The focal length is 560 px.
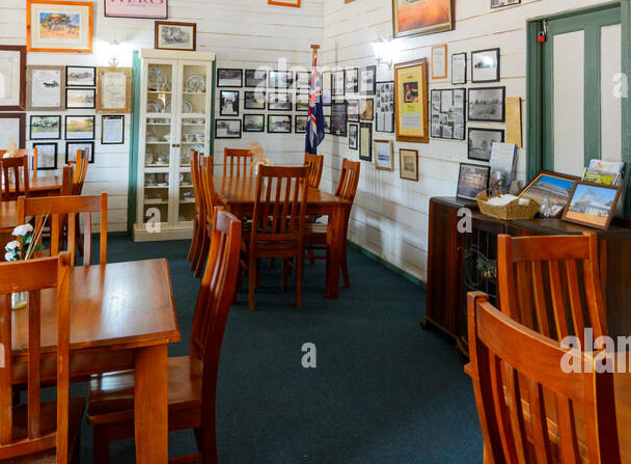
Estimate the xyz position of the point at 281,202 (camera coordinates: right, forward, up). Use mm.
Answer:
(-271, 4514, 265)

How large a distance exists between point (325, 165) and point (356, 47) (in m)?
1.70

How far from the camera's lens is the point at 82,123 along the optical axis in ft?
20.3

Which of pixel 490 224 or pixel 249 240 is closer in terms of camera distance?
pixel 490 224

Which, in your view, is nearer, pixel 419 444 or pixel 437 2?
pixel 419 444

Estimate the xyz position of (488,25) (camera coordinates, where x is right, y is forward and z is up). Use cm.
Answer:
(127, 393, 153)

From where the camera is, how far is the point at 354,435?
284cm

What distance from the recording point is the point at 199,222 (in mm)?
5215

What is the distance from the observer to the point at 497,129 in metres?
3.94

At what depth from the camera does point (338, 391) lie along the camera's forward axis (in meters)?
3.25

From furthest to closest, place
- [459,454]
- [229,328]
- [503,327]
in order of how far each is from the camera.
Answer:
1. [229,328]
2. [459,454]
3. [503,327]

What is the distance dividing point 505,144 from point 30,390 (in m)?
3.18

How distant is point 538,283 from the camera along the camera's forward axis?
1985 millimetres

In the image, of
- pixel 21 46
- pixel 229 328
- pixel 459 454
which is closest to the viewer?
pixel 459 454

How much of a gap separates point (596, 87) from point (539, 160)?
0.64 meters

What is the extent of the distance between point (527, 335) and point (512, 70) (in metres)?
3.16

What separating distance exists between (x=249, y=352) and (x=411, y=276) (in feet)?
6.47

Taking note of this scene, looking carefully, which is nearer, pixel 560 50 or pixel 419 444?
pixel 419 444

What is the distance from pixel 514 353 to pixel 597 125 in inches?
101

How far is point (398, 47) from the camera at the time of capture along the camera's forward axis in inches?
204

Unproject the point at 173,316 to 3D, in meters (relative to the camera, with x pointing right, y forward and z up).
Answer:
(-0.48, 1.99, -0.27)

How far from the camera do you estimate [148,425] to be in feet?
6.31

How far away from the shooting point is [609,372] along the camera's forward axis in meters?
0.95
